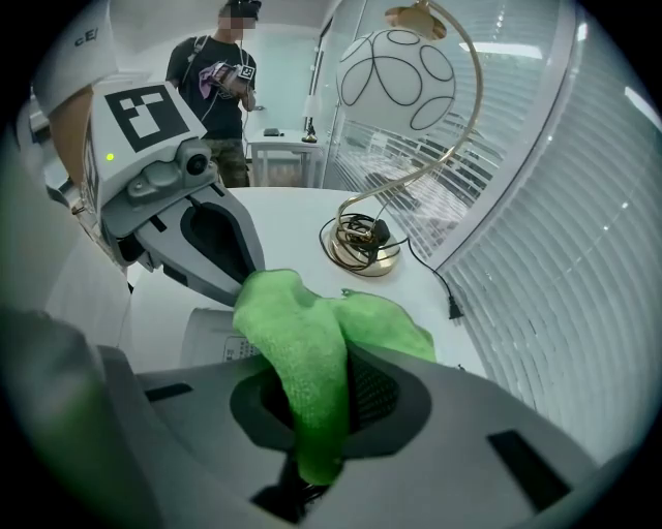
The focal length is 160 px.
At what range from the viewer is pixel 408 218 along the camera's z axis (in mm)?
419

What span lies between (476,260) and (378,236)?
0.214 m

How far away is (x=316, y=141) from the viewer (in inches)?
44.84

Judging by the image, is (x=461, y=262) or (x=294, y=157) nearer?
(x=461, y=262)

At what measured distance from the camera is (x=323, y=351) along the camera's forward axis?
0.080 meters

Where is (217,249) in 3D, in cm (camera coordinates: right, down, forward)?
(-10.0, -1.3, 11.8)

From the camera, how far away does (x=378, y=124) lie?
0.514 m

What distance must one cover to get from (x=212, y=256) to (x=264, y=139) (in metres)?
1.525

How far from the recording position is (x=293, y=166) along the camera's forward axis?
2.443m

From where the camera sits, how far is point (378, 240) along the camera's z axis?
27.8 cm

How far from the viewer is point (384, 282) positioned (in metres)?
0.280

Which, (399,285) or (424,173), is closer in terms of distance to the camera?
(424,173)

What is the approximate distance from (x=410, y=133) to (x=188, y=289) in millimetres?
668

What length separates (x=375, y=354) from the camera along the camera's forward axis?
0.079 metres

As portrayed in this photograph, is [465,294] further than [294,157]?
No

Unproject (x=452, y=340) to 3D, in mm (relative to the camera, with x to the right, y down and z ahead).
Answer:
(216, 138, 224)

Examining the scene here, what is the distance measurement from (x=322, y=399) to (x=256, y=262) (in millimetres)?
113
